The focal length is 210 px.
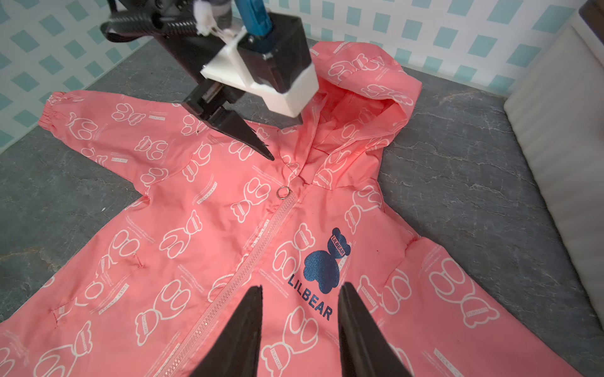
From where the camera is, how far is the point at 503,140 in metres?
0.334

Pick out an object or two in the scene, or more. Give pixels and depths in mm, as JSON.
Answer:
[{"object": "navy bear logo", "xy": [327, 260], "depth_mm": 263}]

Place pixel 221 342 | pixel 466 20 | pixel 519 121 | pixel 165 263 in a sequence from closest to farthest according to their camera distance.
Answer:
pixel 221 342, pixel 165 263, pixel 519 121, pixel 466 20

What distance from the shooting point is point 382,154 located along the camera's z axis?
12.86 inches

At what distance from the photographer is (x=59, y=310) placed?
264 mm

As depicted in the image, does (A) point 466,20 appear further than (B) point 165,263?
Yes

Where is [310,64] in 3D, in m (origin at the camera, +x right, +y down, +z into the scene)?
(0.009, -0.080, 0.150)

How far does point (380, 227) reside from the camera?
9.93 inches

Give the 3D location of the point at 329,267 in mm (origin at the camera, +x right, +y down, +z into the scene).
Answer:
(39, 94, 259)

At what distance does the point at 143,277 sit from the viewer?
0.276 m

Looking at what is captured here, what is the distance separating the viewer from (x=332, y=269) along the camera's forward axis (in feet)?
0.843

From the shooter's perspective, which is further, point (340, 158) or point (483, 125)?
point (483, 125)

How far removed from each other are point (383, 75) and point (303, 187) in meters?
0.206

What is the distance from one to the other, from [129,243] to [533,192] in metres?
0.565

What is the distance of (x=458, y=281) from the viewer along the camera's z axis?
23.4 centimetres

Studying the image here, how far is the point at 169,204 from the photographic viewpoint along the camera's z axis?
32.2 centimetres

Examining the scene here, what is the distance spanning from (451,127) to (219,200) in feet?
1.293

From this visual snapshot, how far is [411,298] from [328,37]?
53.1cm
